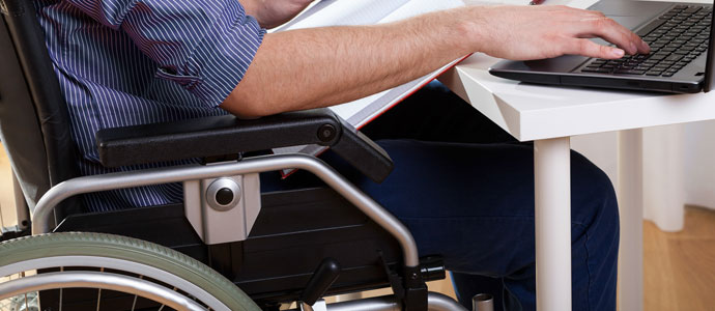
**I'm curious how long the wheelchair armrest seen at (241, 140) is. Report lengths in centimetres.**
About 33 centimetres.

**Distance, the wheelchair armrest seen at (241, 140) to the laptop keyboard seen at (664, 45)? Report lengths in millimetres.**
It comes to 553 millimetres.

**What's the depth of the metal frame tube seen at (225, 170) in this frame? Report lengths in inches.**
That's 58 inches.

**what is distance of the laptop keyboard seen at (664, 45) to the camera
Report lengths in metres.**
That's 1.61 metres.

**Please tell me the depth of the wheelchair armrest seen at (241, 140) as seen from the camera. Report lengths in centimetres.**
Looks like 146 centimetres.

